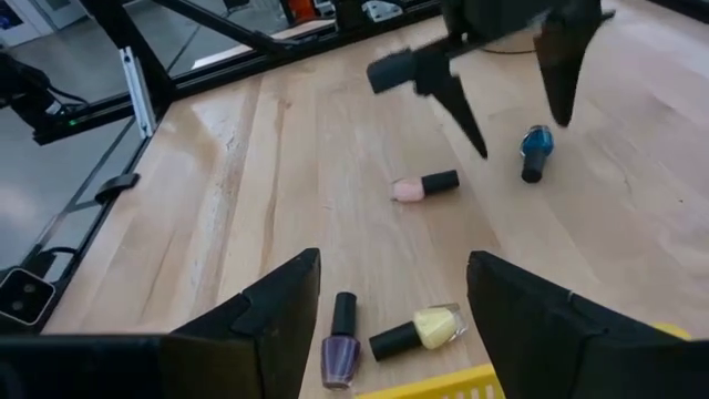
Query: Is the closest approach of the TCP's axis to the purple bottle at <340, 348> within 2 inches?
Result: Nope
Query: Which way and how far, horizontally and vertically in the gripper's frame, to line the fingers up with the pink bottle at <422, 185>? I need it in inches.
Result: Right 1.8 inches and down 1.6 inches
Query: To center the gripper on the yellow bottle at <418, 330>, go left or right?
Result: Right
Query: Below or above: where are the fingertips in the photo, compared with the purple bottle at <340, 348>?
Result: Above
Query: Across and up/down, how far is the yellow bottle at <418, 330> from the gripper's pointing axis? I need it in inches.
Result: Right 1.1 inches and down 3.9 inches
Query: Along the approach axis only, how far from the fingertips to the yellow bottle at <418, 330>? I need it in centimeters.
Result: Approx. 8.4 centimeters
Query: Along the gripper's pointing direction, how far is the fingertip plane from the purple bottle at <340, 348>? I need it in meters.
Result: Approx. 0.084 meters
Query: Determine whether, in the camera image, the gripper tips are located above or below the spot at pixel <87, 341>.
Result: Above
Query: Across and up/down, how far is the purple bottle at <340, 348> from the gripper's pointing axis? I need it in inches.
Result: Left 0.8 inches and down 4.4 inches
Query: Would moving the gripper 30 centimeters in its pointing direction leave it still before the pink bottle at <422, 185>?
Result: Nope
